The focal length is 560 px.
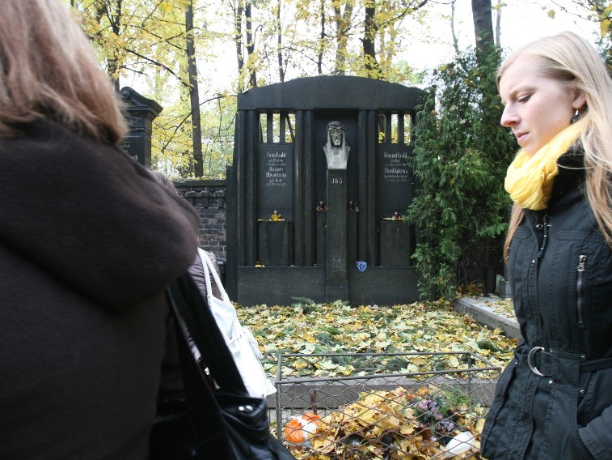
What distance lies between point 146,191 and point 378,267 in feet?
29.0

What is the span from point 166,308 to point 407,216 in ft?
28.0

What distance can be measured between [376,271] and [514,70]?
7.94 metres

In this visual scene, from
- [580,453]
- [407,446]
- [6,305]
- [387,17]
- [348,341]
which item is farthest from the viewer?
[387,17]

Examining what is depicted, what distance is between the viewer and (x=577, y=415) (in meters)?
1.46

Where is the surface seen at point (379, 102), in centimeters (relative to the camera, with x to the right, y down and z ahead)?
(128, -221, 967)

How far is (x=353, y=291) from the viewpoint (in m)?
9.64

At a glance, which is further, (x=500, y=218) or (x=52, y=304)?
(x=500, y=218)

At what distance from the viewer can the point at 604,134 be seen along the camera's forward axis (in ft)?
5.06

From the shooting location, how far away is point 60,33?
93 cm

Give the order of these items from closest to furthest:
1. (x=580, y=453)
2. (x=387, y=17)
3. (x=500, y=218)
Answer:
(x=580, y=453) < (x=500, y=218) < (x=387, y=17)

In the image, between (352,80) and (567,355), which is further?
(352,80)

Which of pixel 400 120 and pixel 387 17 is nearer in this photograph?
pixel 400 120

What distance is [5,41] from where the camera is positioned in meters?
0.85

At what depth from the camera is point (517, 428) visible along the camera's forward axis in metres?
1.66

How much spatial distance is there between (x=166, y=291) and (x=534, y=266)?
43.3 inches

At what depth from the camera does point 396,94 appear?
9.66 m

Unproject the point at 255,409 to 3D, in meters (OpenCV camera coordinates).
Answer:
(-0.11, 0.37, 1.16)

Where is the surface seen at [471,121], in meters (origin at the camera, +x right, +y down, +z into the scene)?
(2.61, -1.70, 8.75)

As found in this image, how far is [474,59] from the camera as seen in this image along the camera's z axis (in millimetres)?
8963

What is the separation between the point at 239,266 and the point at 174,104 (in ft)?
62.6

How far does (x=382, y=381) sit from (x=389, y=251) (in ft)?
17.4

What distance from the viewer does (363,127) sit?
31.8ft
